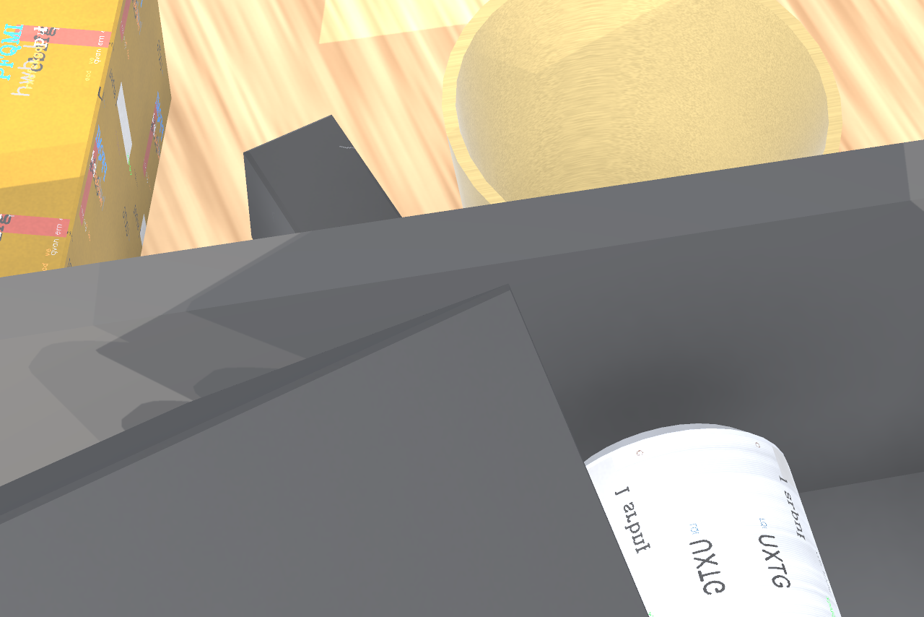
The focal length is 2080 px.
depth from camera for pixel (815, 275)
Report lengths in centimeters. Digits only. 41
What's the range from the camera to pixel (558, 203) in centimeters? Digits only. 39
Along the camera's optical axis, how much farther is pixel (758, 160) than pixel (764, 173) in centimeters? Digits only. 9
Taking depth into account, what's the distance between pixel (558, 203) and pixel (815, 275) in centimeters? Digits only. 6
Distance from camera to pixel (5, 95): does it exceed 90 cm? Nope
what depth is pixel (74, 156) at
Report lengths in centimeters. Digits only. 45
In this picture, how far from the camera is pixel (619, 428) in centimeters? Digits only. 45
